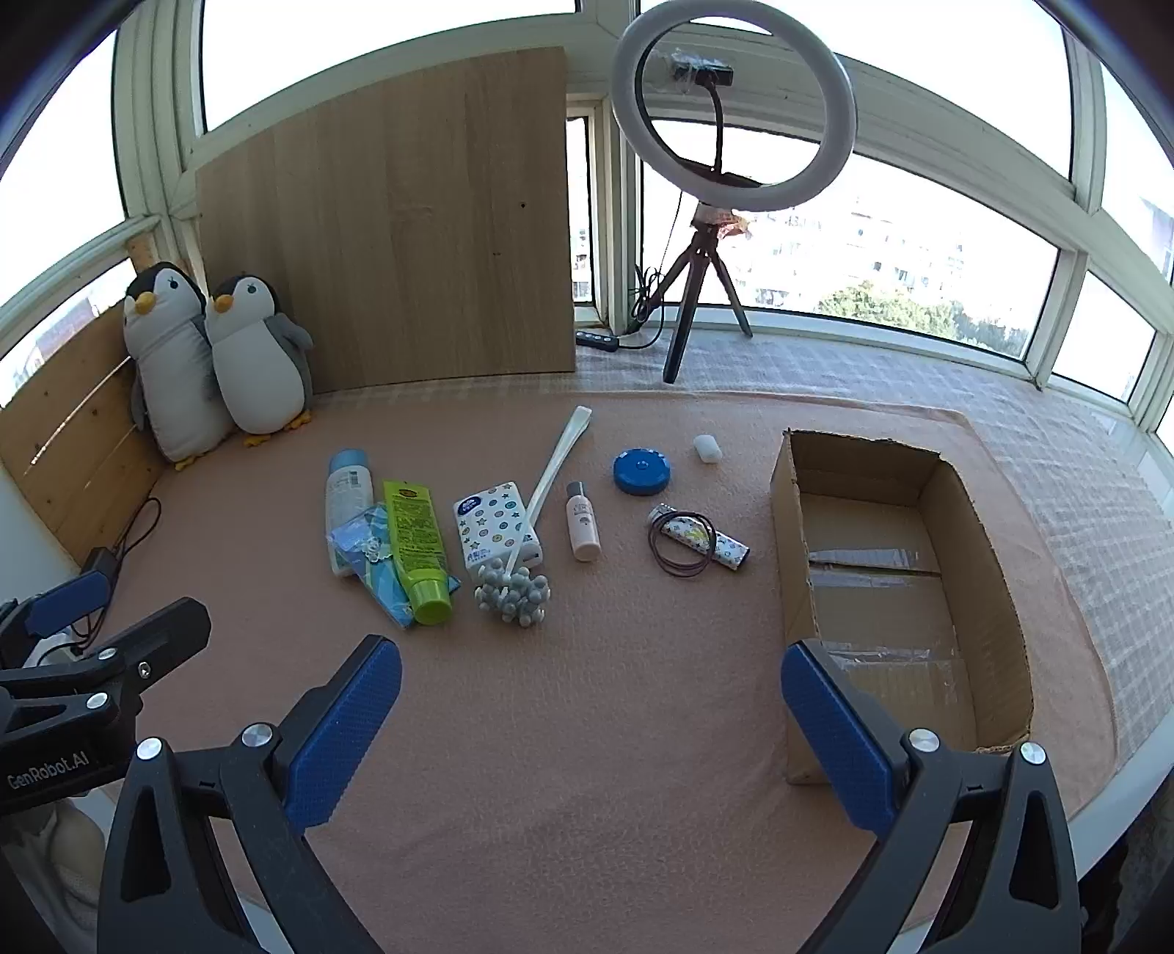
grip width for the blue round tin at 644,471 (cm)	5.0
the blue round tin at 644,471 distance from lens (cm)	38.7
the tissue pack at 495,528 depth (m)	0.325
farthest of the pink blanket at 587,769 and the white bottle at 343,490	white bottle
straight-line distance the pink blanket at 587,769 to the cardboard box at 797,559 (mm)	186
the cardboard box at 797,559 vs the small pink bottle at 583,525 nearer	cardboard box
